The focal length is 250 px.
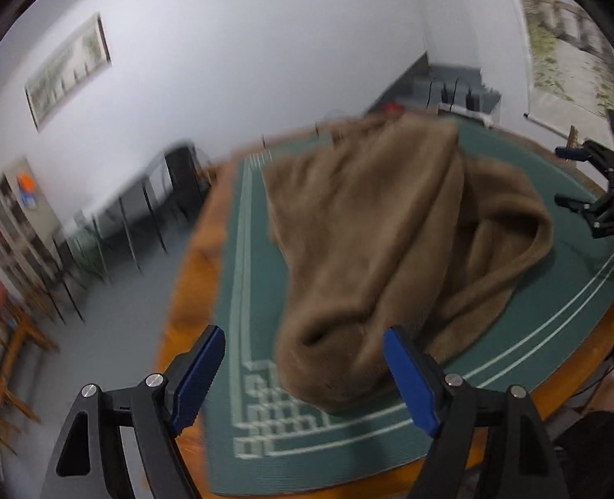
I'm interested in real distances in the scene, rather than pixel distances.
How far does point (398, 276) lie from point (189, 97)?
225.9 centimetres

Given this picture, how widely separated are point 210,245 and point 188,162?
1.904 metres

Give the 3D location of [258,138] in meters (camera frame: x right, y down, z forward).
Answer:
(-0.419, -0.985, 2.028)

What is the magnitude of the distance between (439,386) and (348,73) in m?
2.360

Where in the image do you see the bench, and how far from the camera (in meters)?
[195,278], 0.346 meters

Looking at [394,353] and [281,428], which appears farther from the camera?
[281,428]

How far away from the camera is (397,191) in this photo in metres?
0.229

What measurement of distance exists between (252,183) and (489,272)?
495 mm

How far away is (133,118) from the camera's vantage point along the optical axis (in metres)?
1.628

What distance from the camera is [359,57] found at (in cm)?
168.9

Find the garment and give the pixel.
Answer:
[375,237]

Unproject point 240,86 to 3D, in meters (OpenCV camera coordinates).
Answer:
(-0.549, -1.364, 1.720)

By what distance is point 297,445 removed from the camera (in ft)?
0.474

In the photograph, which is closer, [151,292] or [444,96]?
[444,96]

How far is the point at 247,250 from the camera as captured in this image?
355 millimetres

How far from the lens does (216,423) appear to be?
168 millimetres

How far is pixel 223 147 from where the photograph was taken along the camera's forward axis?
6.628 feet

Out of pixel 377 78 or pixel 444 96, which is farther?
pixel 377 78

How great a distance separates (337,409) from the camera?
0.161m
